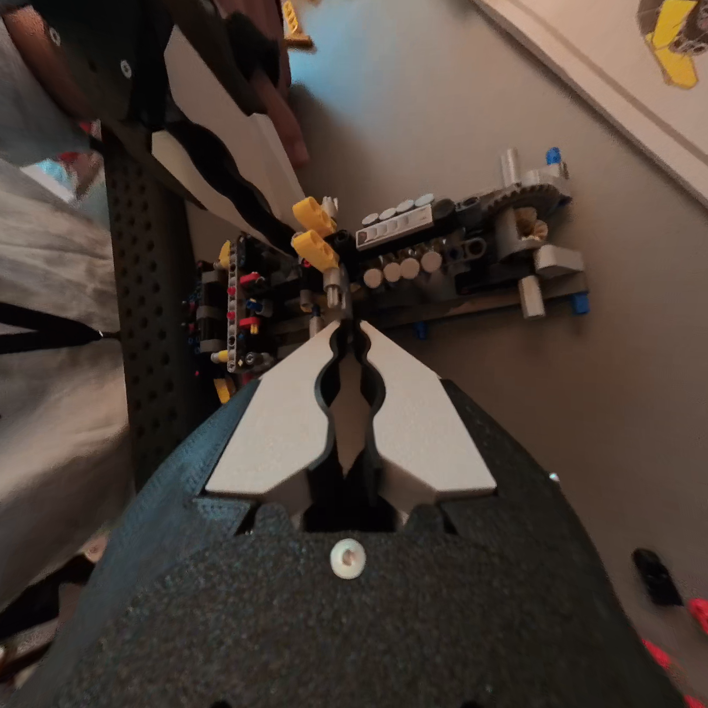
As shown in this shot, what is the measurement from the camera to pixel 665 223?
109 mm

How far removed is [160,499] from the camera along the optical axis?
6.2cm

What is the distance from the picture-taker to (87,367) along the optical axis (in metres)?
0.27

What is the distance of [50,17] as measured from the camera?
135 millimetres

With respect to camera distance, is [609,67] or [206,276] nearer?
[609,67]

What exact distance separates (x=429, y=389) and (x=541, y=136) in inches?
5.10

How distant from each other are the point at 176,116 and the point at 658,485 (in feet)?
0.88

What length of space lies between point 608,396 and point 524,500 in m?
0.08

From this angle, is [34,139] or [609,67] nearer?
[609,67]

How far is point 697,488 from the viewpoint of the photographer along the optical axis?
0.329 feet

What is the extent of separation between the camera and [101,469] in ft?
0.86

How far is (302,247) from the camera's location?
0.12 metres

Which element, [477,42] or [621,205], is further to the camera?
[477,42]

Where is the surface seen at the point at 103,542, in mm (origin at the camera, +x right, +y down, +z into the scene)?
(-302, 228, 358)

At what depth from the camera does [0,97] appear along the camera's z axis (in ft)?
0.84

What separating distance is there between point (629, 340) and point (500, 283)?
0.166 ft

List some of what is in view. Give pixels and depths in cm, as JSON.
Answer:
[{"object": "black perforated board", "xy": [149, 306], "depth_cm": 25.0}, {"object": "chassis", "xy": [402, 245], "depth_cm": 12.5}]

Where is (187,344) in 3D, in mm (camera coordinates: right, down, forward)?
(-128, -7, 229)
